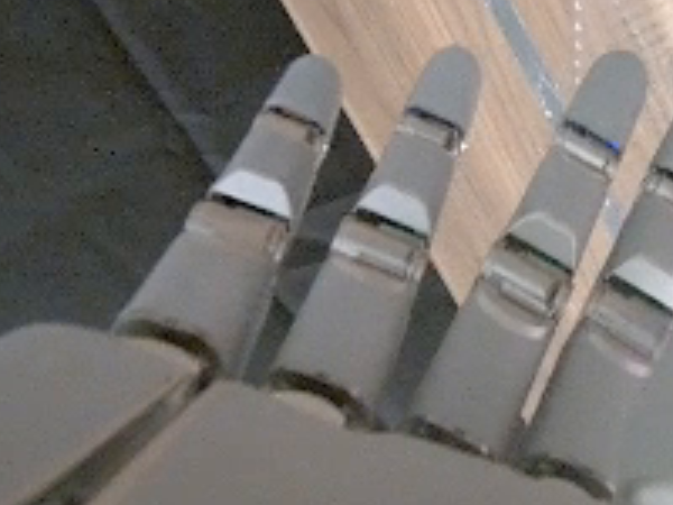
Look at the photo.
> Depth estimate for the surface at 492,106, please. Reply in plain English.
Somewhere near 0.351 m.
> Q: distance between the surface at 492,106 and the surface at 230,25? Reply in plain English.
Estimated: 0.260 m.
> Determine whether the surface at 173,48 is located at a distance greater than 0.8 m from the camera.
Nope.
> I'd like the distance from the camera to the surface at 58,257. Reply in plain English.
I'd say 0.532 m.
